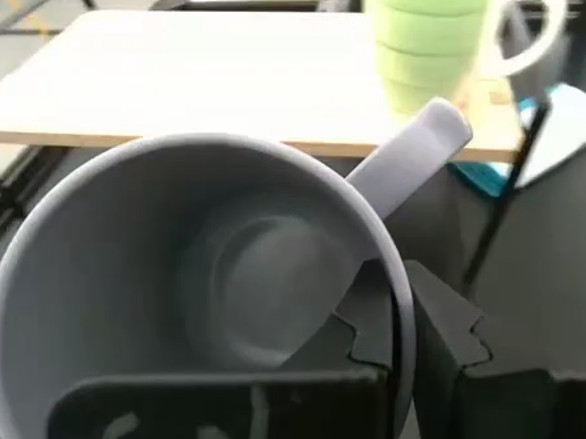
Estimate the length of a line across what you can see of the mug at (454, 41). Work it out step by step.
Real size ≈ 10.2 cm
Opposite edges: (376, 41), (553, 41)
Size in the image = 553 - 376 = 177 px
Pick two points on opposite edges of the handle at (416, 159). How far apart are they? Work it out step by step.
Real size ≈ 1.5 cm
Opposite edges: (395, 136), (431, 176)
Size in the image = sqrt((431 - 395)^2 + (176 - 136)^2) = 54 px
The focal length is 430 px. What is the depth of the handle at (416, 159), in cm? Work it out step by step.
Depth = focal length * real size / size in the image = 430 * 1.5 / 54 = 11.9 cm
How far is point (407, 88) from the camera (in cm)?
27.3
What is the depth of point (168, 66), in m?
0.347
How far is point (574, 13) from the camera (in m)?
0.698
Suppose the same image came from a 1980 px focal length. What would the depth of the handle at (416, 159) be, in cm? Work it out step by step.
Depth = focal length * real size / size in the image = 1980 * 1.5 / 54 = 55.0 cm
